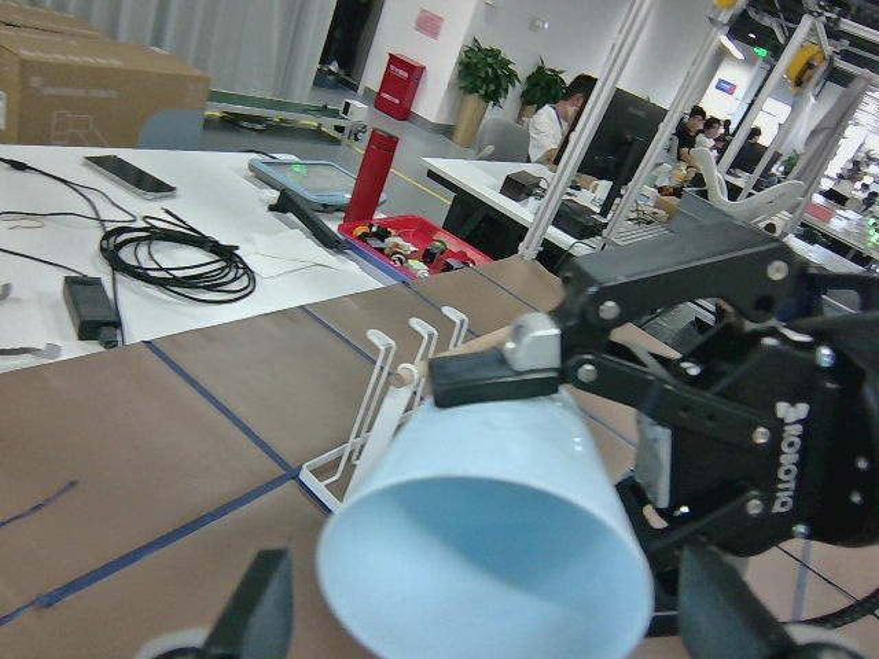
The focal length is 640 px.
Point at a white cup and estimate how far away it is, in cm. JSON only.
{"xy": [484, 542], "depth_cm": 19.7}
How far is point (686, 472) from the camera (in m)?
0.204
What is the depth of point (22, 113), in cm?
241.4
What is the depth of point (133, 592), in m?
0.461
